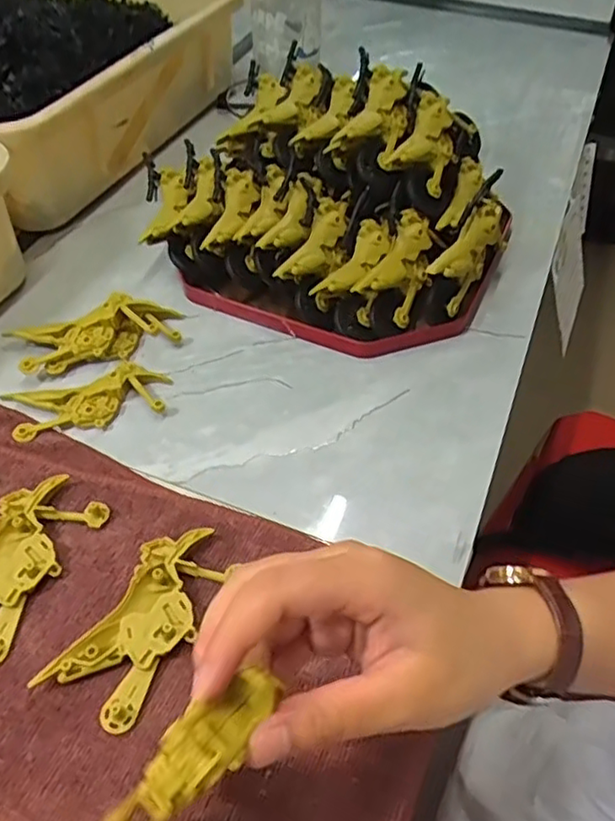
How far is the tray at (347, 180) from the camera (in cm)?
50.5
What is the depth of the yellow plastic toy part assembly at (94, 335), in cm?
45.5
